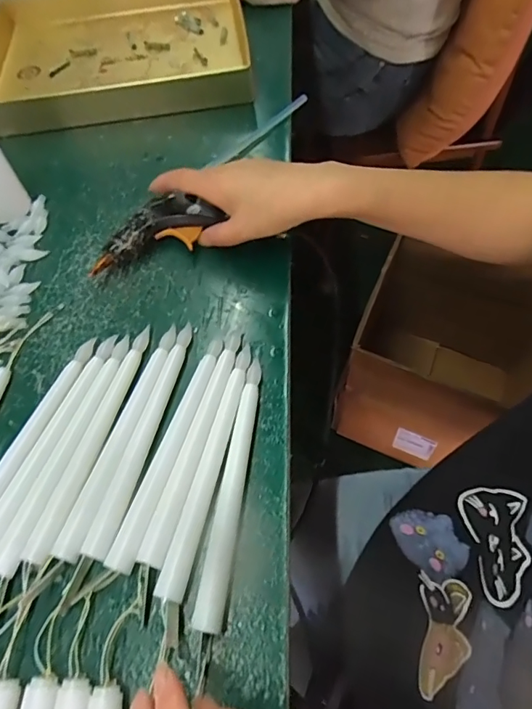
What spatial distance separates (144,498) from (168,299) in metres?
0.160

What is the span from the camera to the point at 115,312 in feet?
1.275

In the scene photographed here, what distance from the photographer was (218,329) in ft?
1.232

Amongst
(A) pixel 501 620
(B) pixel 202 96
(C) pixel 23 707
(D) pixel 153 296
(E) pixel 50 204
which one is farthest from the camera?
(B) pixel 202 96

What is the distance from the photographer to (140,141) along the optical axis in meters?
0.495

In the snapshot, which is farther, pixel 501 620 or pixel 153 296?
pixel 153 296

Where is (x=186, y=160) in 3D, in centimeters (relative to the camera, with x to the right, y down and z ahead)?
(-8.3, -20.1, 48.0)

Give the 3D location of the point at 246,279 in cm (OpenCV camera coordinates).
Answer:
(-1.7, -6.4, 39.5)

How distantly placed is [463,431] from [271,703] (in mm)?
667

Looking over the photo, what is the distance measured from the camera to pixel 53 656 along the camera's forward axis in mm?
274

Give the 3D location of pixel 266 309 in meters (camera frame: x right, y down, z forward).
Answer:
(0.000, -0.037, 0.382)

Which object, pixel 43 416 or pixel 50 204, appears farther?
pixel 50 204

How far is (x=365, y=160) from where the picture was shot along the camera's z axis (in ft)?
3.341

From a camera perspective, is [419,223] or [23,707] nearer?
[23,707]

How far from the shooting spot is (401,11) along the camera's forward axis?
79.0 cm

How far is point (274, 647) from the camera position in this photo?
0.274m

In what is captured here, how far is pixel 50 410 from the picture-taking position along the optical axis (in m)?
0.345

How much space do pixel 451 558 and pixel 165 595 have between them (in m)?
0.237

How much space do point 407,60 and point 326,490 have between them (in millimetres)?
807

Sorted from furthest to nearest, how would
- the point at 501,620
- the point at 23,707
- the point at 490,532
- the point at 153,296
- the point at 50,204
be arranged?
1. the point at 50,204
2. the point at 153,296
3. the point at 490,532
4. the point at 501,620
5. the point at 23,707

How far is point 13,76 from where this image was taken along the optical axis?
0.562m

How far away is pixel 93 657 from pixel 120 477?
9.8 cm

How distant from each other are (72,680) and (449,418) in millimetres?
703
